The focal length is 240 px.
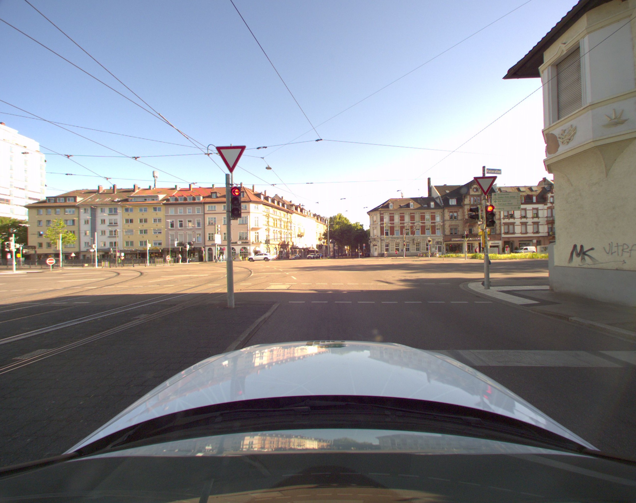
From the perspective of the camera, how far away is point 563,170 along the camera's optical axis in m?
7.06

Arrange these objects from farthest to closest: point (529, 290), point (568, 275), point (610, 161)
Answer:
point (529, 290) > point (568, 275) > point (610, 161)

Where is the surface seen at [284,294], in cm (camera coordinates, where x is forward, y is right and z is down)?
(825, -130, 151)

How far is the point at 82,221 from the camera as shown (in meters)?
58.6

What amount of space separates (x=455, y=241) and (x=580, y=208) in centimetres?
5372

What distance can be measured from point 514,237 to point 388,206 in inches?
1211

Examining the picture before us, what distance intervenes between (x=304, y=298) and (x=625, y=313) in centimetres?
742

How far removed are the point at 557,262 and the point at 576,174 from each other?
2635mm

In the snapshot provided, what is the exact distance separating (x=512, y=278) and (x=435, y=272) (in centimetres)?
446

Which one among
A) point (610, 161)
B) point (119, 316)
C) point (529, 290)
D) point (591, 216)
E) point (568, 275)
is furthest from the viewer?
point (529, 290)

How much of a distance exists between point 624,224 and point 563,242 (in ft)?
5.07

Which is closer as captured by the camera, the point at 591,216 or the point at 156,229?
the point at 591,216

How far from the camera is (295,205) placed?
259 feet

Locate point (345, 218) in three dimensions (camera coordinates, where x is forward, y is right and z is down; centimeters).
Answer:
(7110, 702, -920)

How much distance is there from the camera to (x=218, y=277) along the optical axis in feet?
47.5

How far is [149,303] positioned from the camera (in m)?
7.00

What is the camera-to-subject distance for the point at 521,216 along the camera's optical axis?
2239 inches

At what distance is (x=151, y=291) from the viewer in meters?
9.44

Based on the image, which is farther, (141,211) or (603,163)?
(141,211)

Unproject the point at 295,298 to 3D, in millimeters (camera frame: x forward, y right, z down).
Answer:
(7505, -849, 1516)

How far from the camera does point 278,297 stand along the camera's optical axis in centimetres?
770

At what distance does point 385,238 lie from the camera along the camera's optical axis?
57291mm
